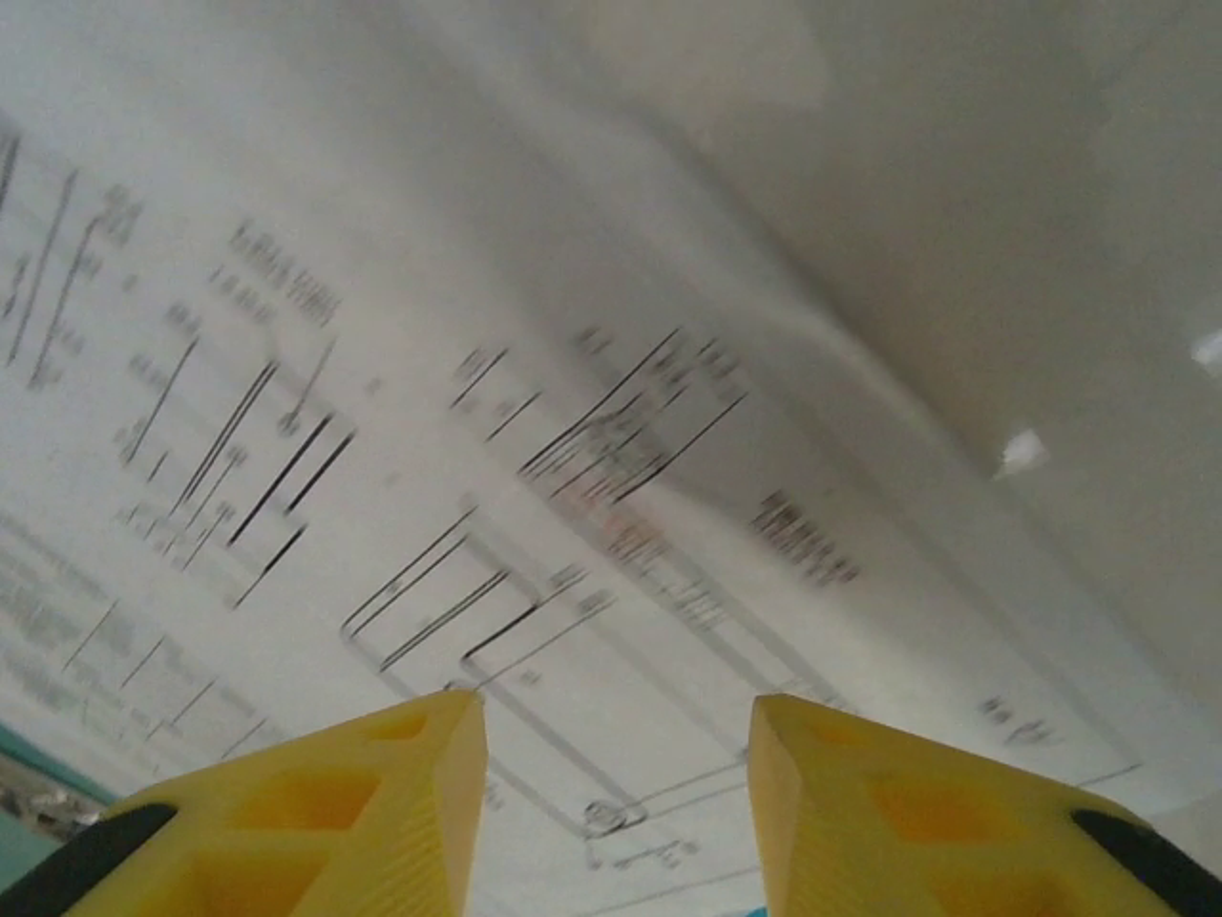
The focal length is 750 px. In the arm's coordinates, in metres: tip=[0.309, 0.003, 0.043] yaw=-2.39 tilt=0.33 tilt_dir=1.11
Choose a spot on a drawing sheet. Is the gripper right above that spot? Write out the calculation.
Drawing sheet: pixel (409, 386)
Going straight down, the gripper lands at: (674, 575)
Offset right in the picture ≈ -0.042 m
Offset up in the picture ≈ 0.027 m
Picture right, in the arm's axes = (cos(yaw), sin(yaw)) = (cos(-2.39), sin(-2.39)) = (-0.731, -0.683)
Picture up, in the arm's axes = (-sin(yaw), cos(yaw)) = (0.683, -0.731)
Move = offset right · picture right + offset up · picture up = -0.042 · (-0.731, -0.683) + 0.027 · (0.683, -0.731) = (0.049, 0.009) m
New position = tip + move = (0.309, 0.003) + (0.049, 0.009) = (0.358, 0.012) m
Length of the move = √(0.049² + 0.009²) = 0.050 m
Lined up (within 0.02 m)? 0.050 ≥ 0.02, so no
